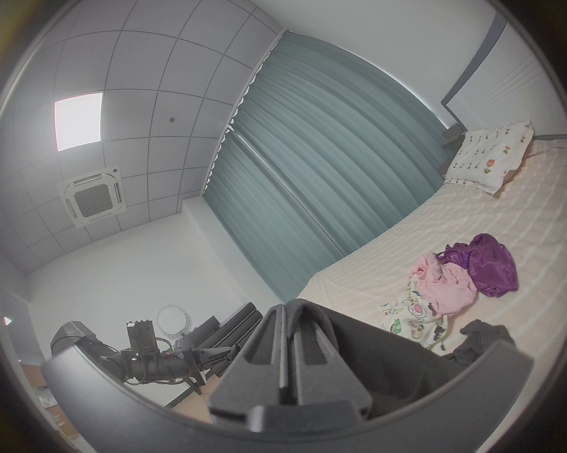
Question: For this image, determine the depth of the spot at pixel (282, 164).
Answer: 6.1 feet

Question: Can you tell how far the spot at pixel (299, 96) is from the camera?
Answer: 4.7 feet

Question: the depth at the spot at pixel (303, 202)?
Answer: 6.2 feet

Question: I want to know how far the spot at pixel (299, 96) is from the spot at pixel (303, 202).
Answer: 4.2 feet

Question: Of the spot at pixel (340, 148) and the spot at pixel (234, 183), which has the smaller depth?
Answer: the spot at pixel (340, 148)

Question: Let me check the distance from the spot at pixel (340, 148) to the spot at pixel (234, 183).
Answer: 5.7 feet

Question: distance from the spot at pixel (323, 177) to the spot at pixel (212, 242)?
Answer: 7.3 feet

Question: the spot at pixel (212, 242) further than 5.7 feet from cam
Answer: yep

